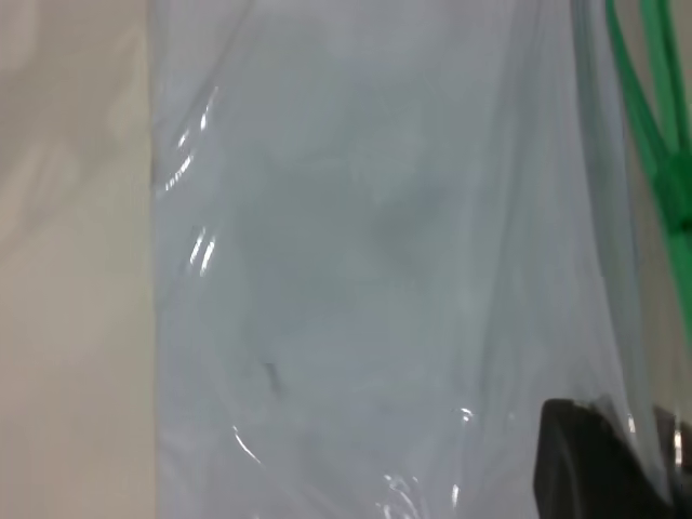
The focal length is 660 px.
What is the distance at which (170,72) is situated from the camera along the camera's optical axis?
1.016 feet

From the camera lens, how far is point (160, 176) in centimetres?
29.4

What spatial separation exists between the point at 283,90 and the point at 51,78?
0.183 m

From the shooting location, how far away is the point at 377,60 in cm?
22.5

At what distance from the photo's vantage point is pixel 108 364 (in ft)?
0.933

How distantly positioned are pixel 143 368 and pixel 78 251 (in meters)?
0.078

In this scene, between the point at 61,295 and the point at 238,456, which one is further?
the point at 61,295

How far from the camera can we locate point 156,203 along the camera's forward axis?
290 mm

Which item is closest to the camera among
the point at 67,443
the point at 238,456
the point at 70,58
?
the point at 238,456

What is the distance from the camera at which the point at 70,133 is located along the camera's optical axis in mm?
343

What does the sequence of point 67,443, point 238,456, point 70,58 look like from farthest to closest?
point 70,58 → point 67,443 → point 238,456

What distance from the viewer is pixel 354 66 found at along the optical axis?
0.759 feet

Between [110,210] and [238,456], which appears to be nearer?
[238,456]

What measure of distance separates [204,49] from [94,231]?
0.099 metres

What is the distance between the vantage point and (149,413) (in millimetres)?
265

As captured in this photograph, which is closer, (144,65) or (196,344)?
(196,344)

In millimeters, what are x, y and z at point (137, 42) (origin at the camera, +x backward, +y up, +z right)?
(-329, 110, -100)

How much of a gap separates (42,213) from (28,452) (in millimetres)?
119

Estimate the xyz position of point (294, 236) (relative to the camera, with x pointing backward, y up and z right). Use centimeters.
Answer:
(-24.2, 1.1, -1.7)

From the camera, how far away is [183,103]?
30.0 centimetres

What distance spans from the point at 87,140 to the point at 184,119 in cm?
6.8

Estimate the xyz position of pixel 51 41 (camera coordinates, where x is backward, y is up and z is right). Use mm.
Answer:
(-376, 127, -163)

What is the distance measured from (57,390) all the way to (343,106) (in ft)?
0.609
